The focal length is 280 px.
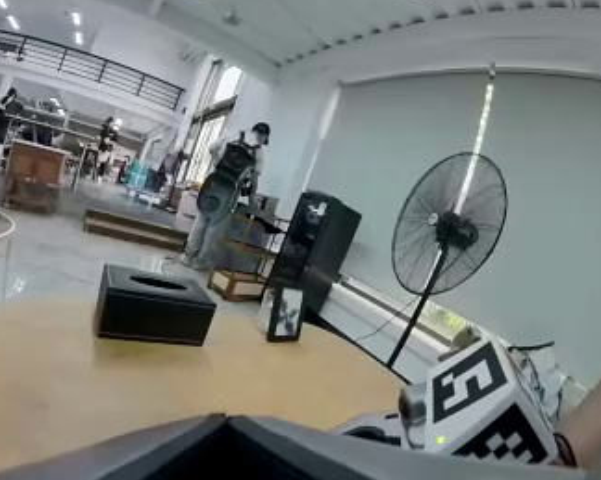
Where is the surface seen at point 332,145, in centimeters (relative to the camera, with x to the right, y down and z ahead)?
(39.5, -109.4, 326.3)

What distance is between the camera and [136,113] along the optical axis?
487.0cm

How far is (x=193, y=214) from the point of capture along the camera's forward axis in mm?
3615

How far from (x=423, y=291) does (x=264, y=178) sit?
107.61 inches

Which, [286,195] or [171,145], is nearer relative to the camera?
[286,195]

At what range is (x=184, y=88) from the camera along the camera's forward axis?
5557 mm

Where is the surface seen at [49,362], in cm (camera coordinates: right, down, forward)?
(-33.1, 16.1, 24.9)

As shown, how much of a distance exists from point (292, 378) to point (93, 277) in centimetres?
169.2

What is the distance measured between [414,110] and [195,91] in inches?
191.01

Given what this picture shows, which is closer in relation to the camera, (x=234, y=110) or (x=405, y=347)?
(x=405, y=347)

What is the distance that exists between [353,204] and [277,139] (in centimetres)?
156.6

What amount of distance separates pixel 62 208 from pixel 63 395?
3.649 metres

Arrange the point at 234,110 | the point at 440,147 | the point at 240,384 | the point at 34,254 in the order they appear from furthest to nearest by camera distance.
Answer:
the point at 234,110
the point at 440,147
the point at 34,254
the point at 240,384

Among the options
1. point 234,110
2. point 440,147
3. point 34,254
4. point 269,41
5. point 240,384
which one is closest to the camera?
point 240,384

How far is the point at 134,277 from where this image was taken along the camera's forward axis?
44.0cm

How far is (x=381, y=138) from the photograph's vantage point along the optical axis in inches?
110.68

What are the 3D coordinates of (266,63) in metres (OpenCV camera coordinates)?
(-0.389, -2.613, 3.823)

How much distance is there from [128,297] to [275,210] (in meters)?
3.060

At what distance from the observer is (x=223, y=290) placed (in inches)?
87.35

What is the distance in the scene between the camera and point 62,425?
18.2 cm

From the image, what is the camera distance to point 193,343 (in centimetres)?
47.0

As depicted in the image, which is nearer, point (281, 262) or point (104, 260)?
point (104, 260)

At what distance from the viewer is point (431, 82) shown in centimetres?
251.0
